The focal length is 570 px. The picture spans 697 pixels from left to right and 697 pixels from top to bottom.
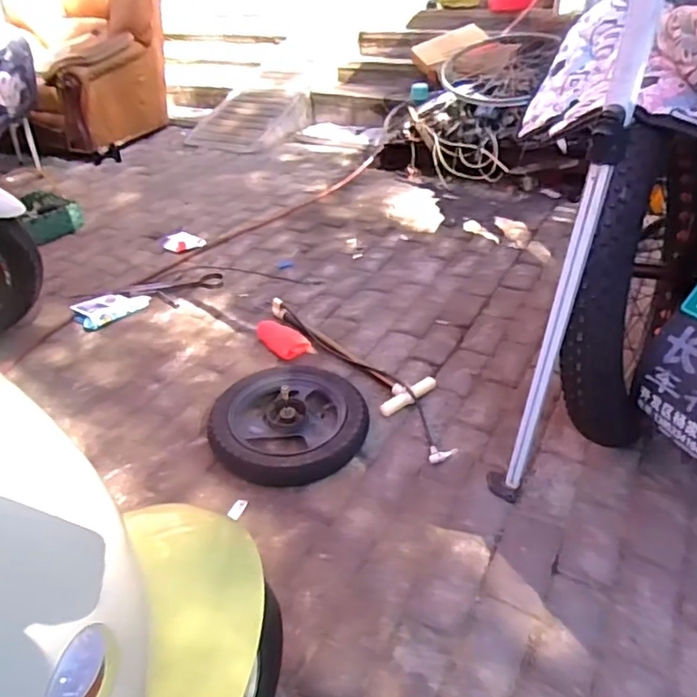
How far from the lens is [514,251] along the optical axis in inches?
85.44

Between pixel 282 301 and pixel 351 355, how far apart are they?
33.1cm

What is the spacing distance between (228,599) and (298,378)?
83.9 centimetres

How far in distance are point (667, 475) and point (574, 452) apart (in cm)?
18.8

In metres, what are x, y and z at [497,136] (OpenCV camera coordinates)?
(0.685, -0.973, 2.692)

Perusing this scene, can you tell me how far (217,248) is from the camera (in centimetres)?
235.2

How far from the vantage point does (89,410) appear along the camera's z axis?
145.9 centimetres

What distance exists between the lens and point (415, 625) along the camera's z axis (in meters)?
0.970

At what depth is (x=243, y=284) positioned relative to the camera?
2.047 metres

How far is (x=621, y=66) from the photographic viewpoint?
68.7 cm

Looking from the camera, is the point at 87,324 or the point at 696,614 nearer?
the point at 696,614

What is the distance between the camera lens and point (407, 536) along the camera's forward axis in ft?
3.516

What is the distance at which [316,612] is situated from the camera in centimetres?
97.9

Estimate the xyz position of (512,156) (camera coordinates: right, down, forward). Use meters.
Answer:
(0.746, -0.876, 2.669)

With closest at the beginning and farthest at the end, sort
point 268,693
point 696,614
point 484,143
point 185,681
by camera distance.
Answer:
point 185,681, point 268,693, point 696,614, point 484,143

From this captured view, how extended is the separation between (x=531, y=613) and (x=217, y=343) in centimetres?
112.1

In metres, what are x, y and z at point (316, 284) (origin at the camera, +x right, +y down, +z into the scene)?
(-0.114, -0.222, 2.001)

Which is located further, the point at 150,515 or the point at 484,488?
the point at 484,488

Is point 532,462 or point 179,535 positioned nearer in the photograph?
point 179,535

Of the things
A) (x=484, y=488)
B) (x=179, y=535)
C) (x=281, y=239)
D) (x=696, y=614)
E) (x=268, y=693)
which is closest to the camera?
(x=179, y=535)

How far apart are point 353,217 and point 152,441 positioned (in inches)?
56.92

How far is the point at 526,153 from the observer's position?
2606 millimetres

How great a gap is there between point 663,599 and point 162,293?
1674mm
